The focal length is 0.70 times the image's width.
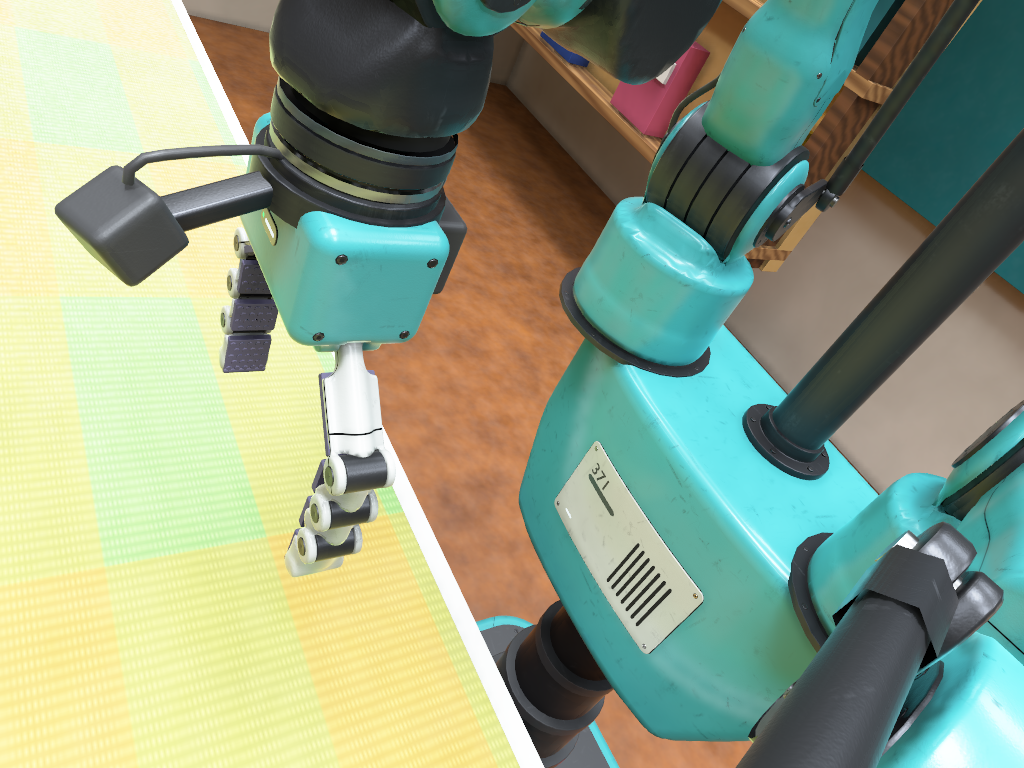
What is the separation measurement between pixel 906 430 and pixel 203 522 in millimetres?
2597

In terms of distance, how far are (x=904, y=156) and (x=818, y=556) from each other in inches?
95.12

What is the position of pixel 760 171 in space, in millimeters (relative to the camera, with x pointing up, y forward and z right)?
(171, 580, 200)

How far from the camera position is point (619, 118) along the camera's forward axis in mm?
2642

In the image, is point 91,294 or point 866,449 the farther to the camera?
point 866,449

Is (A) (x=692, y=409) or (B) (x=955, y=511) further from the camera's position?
(A) (x=692, y=409)

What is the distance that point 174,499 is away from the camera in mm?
667

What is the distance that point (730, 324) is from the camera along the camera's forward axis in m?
3.202

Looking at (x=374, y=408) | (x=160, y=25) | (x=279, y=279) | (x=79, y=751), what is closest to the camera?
(x=279, y=279)

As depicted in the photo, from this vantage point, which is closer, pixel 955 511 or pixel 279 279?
pixel 279 279

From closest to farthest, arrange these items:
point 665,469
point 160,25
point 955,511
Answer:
1. point 955,511
2. point 665,469
3. point 160,25

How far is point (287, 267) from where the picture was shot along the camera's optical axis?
251mm

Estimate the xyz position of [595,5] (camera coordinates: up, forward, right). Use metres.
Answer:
(0.133, 0.253, 0.029)

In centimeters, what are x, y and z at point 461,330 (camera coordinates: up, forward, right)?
(17.9, 241.3, -16.9)

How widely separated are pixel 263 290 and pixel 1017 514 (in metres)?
0.380

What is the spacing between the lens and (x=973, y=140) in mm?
2311

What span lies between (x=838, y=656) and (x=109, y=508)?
0.662 metres

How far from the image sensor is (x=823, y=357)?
2.048 ft

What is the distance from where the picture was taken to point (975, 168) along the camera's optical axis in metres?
2.311

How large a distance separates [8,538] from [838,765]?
2.196 ft

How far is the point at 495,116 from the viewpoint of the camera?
3975 millimetres

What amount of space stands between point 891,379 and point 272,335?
2.443m

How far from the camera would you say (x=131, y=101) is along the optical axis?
1.127m
